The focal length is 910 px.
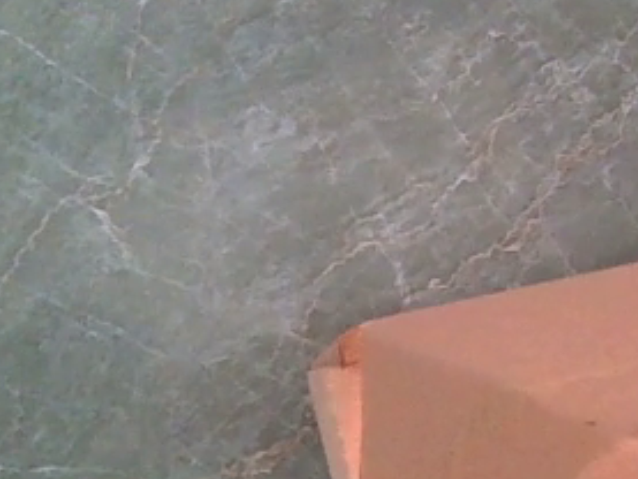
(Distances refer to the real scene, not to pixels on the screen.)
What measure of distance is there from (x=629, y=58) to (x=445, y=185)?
2.46 inches

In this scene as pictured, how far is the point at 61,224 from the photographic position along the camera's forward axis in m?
0.190

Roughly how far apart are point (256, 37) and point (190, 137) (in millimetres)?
26

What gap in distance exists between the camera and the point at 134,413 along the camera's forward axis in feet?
0.618

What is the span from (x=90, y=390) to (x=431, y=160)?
89 millimetres

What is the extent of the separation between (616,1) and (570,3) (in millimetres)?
14

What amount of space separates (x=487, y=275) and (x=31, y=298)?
98 mm

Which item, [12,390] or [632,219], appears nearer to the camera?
[12,390]

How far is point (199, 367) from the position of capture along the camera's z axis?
0.193m

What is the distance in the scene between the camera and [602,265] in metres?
0.220

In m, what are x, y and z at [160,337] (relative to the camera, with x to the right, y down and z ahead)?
(-0.032, 0.020, 0.192)

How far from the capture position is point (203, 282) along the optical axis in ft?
0.641

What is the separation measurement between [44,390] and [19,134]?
0.163 feet

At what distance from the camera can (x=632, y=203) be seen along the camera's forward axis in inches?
8.83

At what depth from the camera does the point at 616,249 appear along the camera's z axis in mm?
222

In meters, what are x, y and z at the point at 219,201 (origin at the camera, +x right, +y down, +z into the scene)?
(-0.020, -0.007, 0.198)

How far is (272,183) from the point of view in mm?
201

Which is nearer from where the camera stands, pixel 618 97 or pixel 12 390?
pixel 12 390

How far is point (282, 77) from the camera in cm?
20.5

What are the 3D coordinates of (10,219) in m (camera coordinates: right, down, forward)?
(-0.058, -0.003, 0.188)
